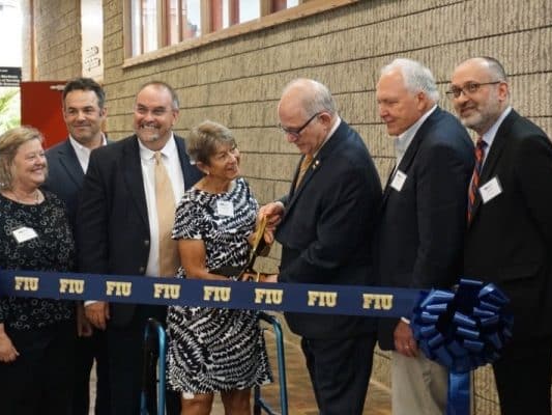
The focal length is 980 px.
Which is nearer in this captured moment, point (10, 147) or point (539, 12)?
point (10, 147)

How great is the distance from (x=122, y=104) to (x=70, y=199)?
8150 mm

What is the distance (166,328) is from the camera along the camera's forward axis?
13.1 ft

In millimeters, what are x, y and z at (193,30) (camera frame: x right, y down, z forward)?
(-816, -1740, 9704)

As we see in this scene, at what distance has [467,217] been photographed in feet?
10.7

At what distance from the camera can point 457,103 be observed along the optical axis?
3.30 metres

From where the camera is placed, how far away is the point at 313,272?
11.2 ft

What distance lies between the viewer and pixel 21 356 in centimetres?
377

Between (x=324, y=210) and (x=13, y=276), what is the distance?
1.16 meters

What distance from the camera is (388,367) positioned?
5.94 meters

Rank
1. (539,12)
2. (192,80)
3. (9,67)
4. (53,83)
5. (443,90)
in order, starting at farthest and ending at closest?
(9,67) → (53,83) → (192,80) → (443,90) → (539,12)

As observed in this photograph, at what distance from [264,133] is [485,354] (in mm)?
4995

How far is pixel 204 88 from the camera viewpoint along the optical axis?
9.19 meters

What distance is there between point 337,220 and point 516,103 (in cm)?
176

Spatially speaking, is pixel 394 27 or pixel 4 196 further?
pixel 394 27

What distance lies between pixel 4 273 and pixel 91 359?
2.81 ft

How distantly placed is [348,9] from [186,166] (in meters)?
2.70

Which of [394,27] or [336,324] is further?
[394,27]

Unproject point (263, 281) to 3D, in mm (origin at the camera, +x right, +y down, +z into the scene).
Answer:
(-44, 260, 3455)

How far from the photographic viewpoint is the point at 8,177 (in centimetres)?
380

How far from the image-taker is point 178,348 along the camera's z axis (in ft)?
12.5

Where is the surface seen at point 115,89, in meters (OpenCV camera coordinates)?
(-2.05, -1.50, 12.55)

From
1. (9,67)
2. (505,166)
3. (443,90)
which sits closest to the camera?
(505,166)
